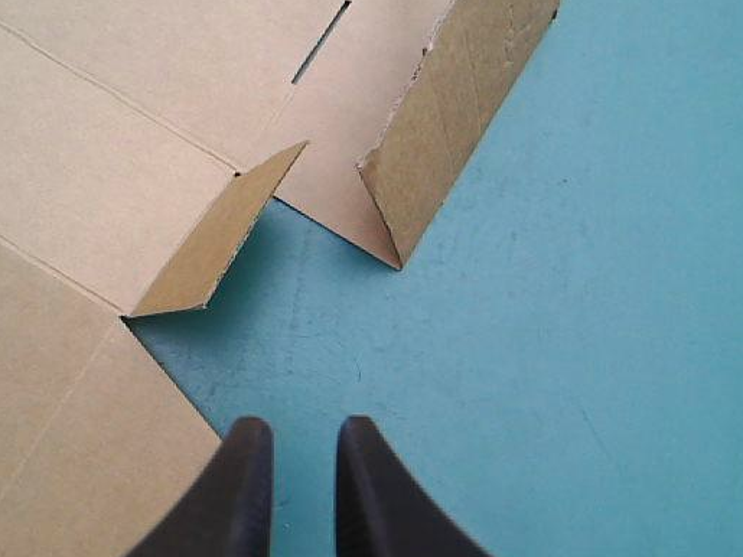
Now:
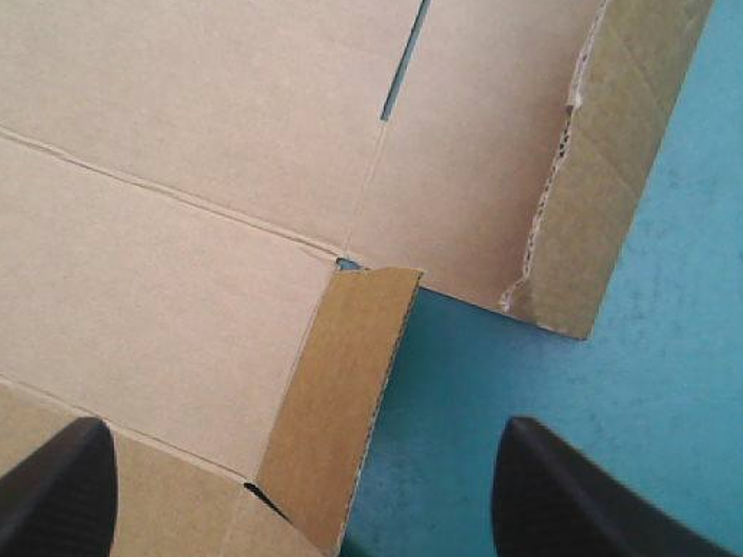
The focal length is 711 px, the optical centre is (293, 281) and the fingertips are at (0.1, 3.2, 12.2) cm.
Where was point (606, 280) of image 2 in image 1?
[423, 227]
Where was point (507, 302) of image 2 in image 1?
[361, 162]
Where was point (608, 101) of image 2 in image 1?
[447, 67]
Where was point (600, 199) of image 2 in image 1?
[431, 143]
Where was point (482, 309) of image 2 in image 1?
[336, 234]
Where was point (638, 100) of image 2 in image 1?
[466, 87]
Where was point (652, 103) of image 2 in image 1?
[475, 100]
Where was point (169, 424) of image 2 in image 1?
[68, 260]
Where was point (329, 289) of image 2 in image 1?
[225, 190]
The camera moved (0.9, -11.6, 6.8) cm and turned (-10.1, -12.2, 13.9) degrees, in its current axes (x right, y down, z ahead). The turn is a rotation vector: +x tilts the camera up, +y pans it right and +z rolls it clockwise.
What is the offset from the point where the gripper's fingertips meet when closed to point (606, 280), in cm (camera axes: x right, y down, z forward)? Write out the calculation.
In image 1: (423, 227)
Lens distortion: small
With the camera's turn undone = (423, 227) rotated by (10.1, 12.2, -13.9) degrees = (560, 38)
Shift in y = 38 - 280 = -242 px
Pixels from centre = 38 - 281 = -243 px
Depth = (focal length × move down - pixels from centre × move ahead) / shift = (711 × (-11.6) - (-243) × 6.8) / (-242) = (-8247.6 - (-1652.4)) / (-242) = -6595.2 / (-242) = 27.3 cm
Right of the camera = (x - centre x) × depth / focal length = (606 - 293) × 27.3 / 711 = 12.0 cm
Down from the camera = (y - centre y) × depth / focal length = (280 - 281) × 27.3 / 711 = 0.0 cm
Offset = (right, down, depth) - fingertips = (12.0, 0.0, 27.3) - (0.1, 3.2, 12.2) = (11.9, -3.2, 15.1) cm
Between the fingers? no
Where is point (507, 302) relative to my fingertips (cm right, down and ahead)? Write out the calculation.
In image 1: (361, 162)
Lens distortion: small
With the camera's turn undone = (361, 162) rotated by (10.1, 12.2, -13.9) degrees = (475, -13)
Shift in y = -13 - 302 = -315 px
Pixels from centre = -13 - 281 = -294 px
Depth = (focal length × move down - pixels from centre × move ahead) / shift = (711 × (-11.6) - (-294) × 6.8) / (-315) = (-8247.6 - (-1999.2)) / (-315) = -6248.4 / (-315) = 19.8 cm
Right of the camera = (x - centre x) × depth / focal length = (507 - 293) × 19.8 / 711 = 6.0 cm
Down from the camera = (y - centre y) × depth / focal length = (302 - 281) × 19.8 / 711 = 0.6 cm
Offset = (right, down, depth) - fingertips = (6.0, 0.6, 19.8) - (0.1, 3.2, 12.2) = (5.9, -2.6, 7.6) cm
Between the fingers? no
